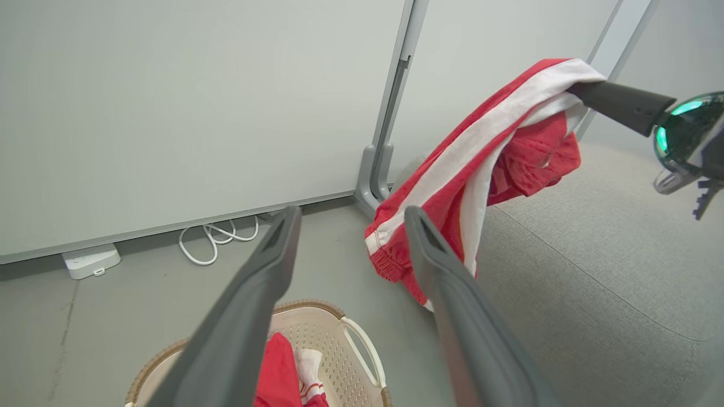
the surface at (267,202) camera depth	76 cm.
the surface at (219,380) camera depth	5 cm.
the surface at (322,356) distance to camera	47 cm.
